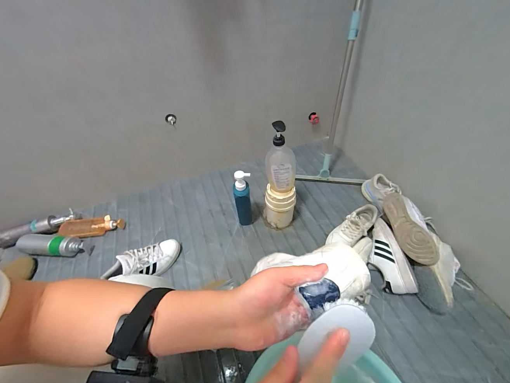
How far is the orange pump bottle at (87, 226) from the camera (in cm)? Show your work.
Edge pixels: (57, 231), (125, 222)
Real size across the line of sight ~ 28.3 cm
Size in pixels = sqrt((125 - 57)**2 + (231 - 222)**2) = 69 px
Focal length ~ 220 px
Depth = focal length * real size / size in pixels = 220 * 28.3 / 69 = 90.2 cm
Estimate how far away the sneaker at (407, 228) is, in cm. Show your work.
Edge pixels: (392, 192), (427, 265)
Real size across the line of sight ~ 27.5 cm
Size in pixels = sqrt((427 - 392)**2 + (265 - 192)**2) = 81 px
Depth = focal length * real size / size in pixels = 220 * 27.5 / 81 = 74.7 cm
